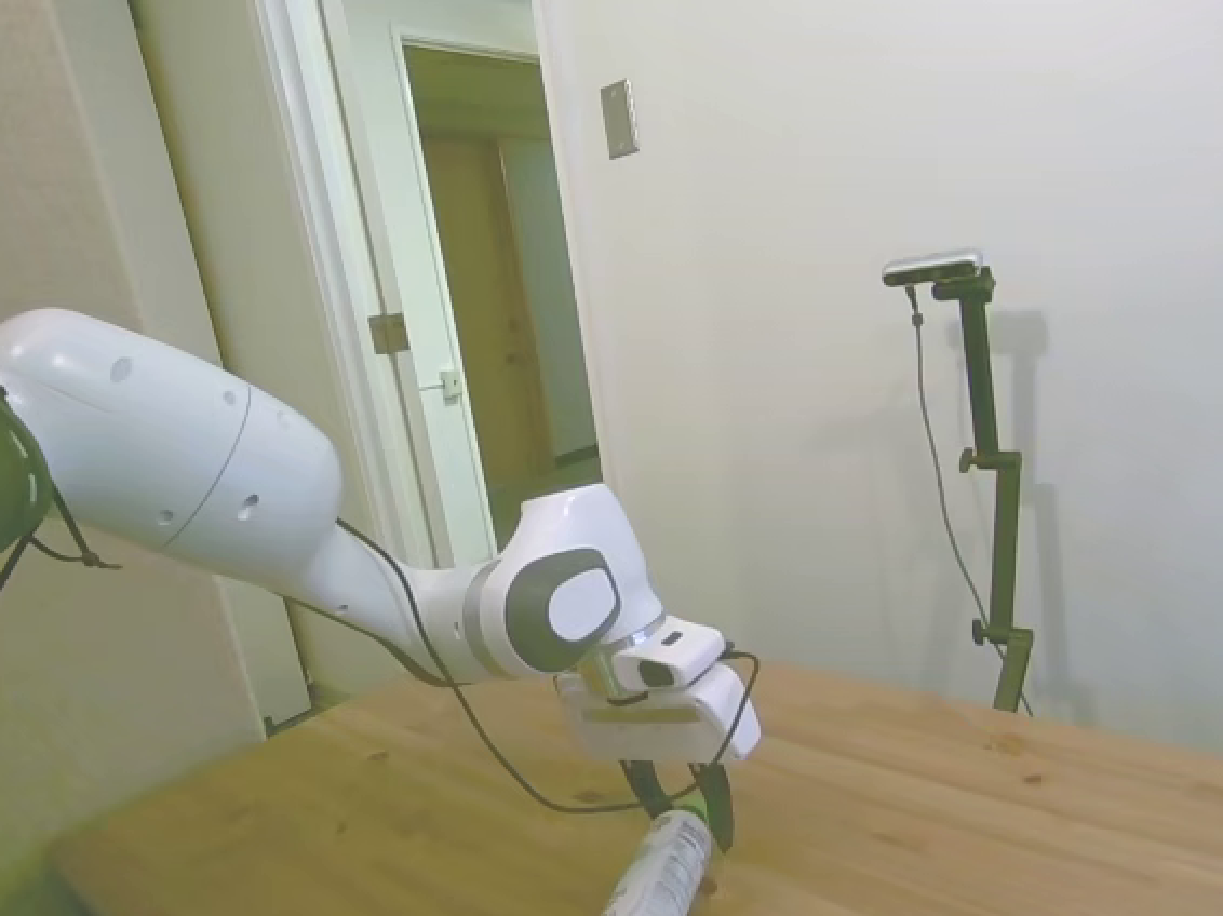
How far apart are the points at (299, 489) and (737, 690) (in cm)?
37.1
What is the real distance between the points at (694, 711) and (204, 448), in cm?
41.2
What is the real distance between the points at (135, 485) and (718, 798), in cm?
49.9
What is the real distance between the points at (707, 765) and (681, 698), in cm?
7.1
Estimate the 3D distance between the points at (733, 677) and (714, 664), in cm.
1.9
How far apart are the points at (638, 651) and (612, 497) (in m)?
0.127
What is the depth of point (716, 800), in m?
0.721
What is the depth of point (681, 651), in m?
0.678
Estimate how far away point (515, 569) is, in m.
0.618
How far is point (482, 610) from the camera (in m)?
0.617
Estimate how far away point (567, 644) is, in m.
0.616
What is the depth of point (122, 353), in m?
0.428
